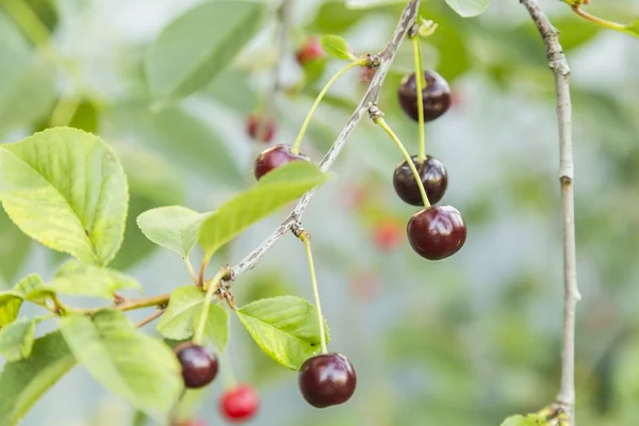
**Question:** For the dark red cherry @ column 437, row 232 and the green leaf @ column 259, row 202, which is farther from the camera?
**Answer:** The dark red cherry

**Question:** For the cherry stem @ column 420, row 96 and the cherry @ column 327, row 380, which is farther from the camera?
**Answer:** The cherry stem

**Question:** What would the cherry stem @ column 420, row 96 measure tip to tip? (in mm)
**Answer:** 44 mm

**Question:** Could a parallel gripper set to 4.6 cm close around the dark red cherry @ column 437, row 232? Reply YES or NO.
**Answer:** YES

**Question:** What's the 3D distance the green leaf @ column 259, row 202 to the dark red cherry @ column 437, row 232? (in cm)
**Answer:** 9 cm

